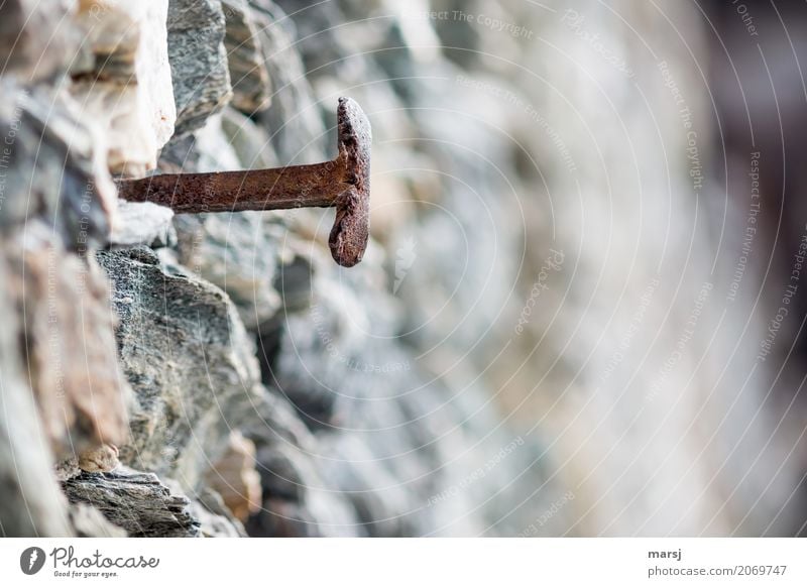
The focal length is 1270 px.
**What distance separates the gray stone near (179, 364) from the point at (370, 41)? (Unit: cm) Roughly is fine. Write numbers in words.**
twenty-seven centimetres

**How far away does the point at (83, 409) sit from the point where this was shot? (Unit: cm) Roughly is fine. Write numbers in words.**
forty-four centimetres

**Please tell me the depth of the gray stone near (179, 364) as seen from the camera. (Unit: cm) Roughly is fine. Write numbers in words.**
forty-nine centimetres

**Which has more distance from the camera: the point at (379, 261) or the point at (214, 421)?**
the point at (379, 261)

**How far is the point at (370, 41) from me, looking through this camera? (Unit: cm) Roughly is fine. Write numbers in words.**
sixty-nine centimetres

